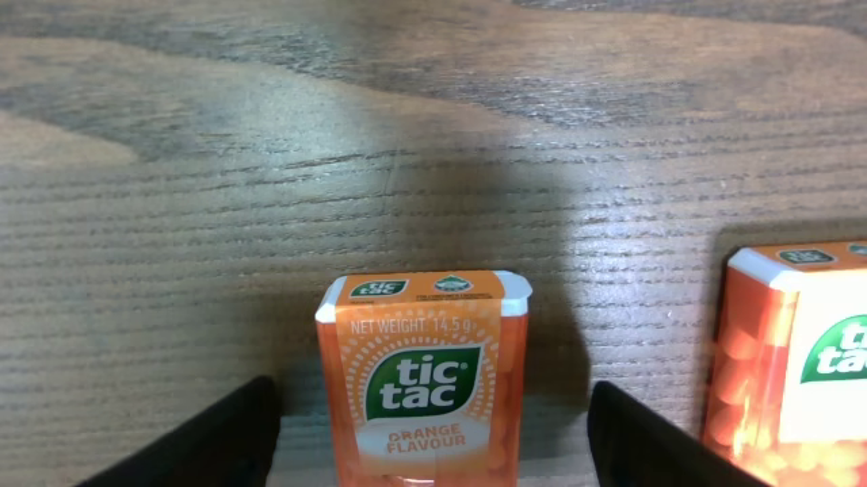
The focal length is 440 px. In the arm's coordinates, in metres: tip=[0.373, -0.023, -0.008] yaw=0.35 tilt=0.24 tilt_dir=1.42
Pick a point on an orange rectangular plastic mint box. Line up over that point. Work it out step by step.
Orange rectangular plastic mint box: at (423, 379)
Spot straight below the gripper: (425, 407)
Offset right in the image ≈ 0.000 m
Offset up in the image ≈ 0.015 m
Image right, in the arm's axes = (cos(yaw), sin(yaw)) = (cos(0.35), sin(0.35)) = (0.939, 0.343)
Image up, in the arm's axes = (-sin(yaw), cos(yaw)) = (-0.343, 0.939)
Move = offset right × image right + offset up × image up = 0.000 × (0.939, 0.343) + 0.015 × (-0.343, 0.939) = (-0.005, 0.014) m
Goal = tip + move = (0.373, -0.023) + (-0.005, 0.014) = (0.368, -0.009) m
Length of the move = √((-0.005)² + 0.014²) = 0.015 m
Lined up to begin with (within 0.02 m)? 0.015 < 0.02, so yes
